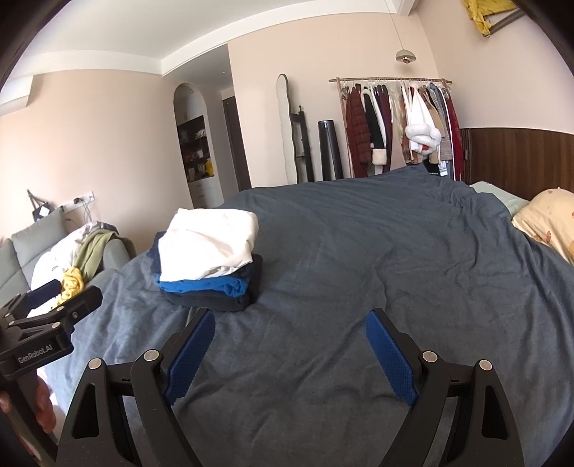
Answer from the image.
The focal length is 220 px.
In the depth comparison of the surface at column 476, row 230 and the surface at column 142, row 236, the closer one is the surface at column 476, row 230.
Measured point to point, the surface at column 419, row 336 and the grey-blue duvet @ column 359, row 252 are 320 millimetres apart.
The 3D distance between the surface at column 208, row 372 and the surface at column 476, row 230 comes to 822 millimetres.
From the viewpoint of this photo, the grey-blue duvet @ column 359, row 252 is 589 millimetres away.
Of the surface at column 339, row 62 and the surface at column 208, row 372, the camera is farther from the surface at column 339, row 62.
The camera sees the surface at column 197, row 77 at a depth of 2334 millimetres.
